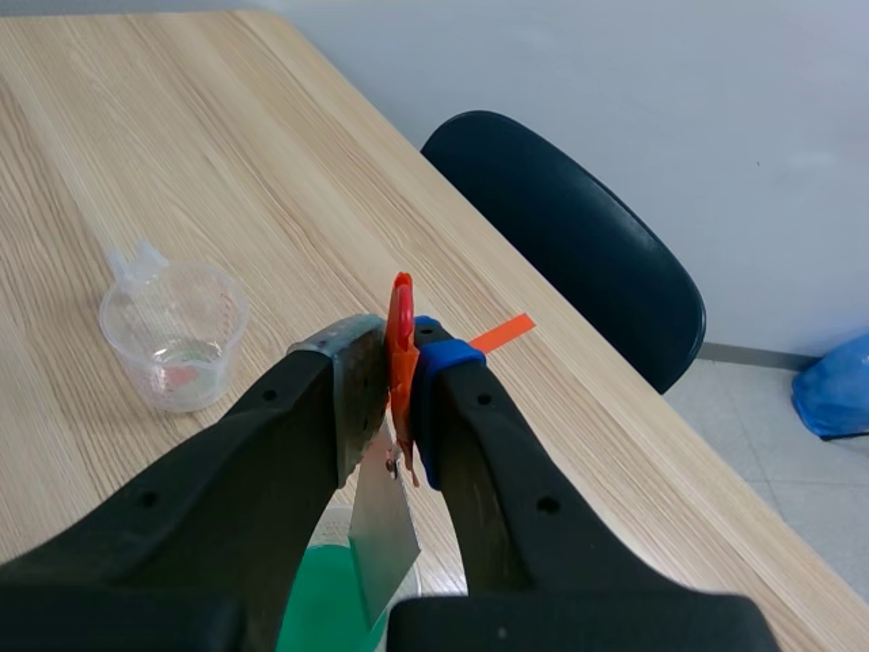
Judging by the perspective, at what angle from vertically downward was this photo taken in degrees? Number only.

40

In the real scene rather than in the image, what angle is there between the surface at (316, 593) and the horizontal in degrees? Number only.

9

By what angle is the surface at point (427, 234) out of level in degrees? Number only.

0

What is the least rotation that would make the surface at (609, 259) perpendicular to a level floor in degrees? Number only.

34

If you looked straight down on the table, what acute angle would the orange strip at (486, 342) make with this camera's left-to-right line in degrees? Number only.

38

